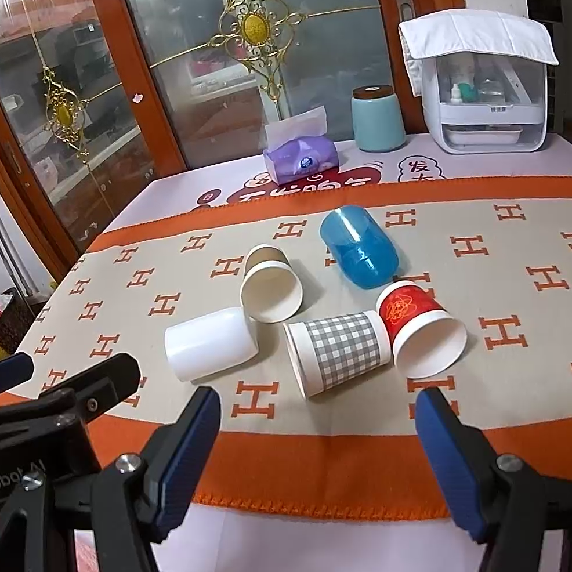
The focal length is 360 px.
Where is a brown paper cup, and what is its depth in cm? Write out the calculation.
Pixel: (271, 283)
Endpoints: (244, 278), (302, 294)
Apparent span = √((302 − 244)² + (294 − 278)²) = 60 px
Physical span ≈ 7.1 cm
Depth = focal length × physical span ÷ apparent span = 360 × 7.1 ÷ 60 = 42.6 cm
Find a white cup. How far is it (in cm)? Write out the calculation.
Pixel: (210, 343)
Endpoints: (202, 315), (222, 370)
Apparent span = √((222 − 202)² + (370 − 315)²) = 59 px
Physical span ≈ 6.1 cm
Depth = focal length × physical span ÷ apparent span = 360 × 6.1 ÷ 59 = 37.2 cm
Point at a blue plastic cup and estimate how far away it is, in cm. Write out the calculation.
Pixel: (358, 246)
Endpoints: (336, 262), (384, 231)
Apparent span = √((384 − 336)² + (262 − 231)²) = 57 px
Physical span ≈ 6.8 cm
Depth = focal length × physical span ÷ apparent span = 360 × 6.8 ÷ 57 = 42.9 cm
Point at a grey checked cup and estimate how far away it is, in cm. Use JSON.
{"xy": [338, 353], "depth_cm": 29.8}
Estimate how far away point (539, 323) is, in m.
0.33
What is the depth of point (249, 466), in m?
0.29
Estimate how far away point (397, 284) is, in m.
0.34
